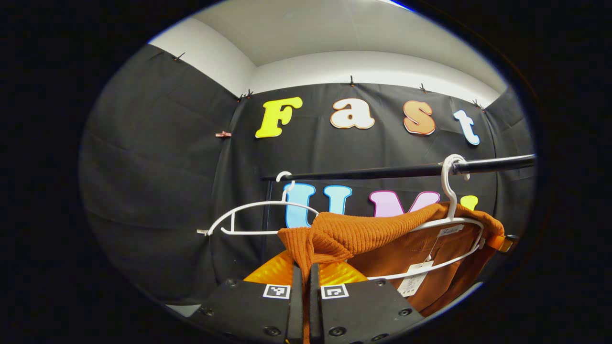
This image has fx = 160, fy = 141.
Distance of the orange garment at pixel column 363, row 234 relative to the black rail at pixel column 406, row 170? [centimeters] Number only.
13.1
Distance of pixel column 279, row 62 relative to pixel column 326, row 200? [centimeters] Number only.
208.2
Distance of pixel column 426, row 128 relative to pixel column 408, row 91? [centimeters] Number only.
33.5
Distance of pixel column 198, row 220 relative to pixel column 372, row 238? [centimeters] Number only.
94.3
Camera-to-black rail at pixel column 406, row 170 range? [centimeters] Number only.
18.0
Am I right that pixel column 389, row 106 is closer to the camera than the orange garment at pixel column 363, row 234, or not?
No
Please tell me whether pixel column 279, row 62 or pixel column 198, row 220 is farther from the camera.
pixel column 279, row 62
From the camera's point of view, is pixel column 372, row 238 or pixel column 426, row 128 farther away?
pixel column 426, row 128
